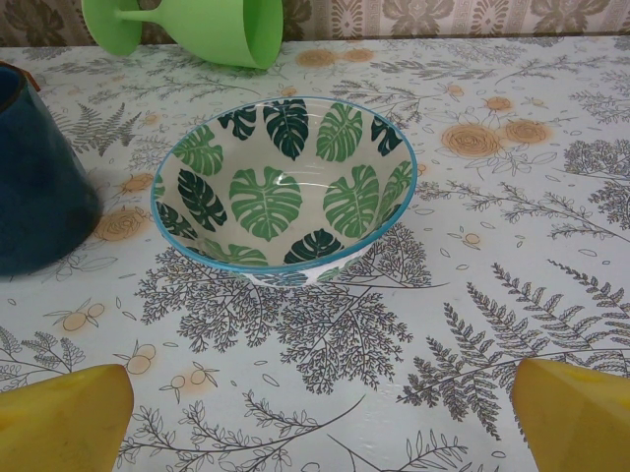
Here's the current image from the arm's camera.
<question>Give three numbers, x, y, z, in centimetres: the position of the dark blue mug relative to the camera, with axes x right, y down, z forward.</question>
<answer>-14.3, -1.8, 20.2</answer>
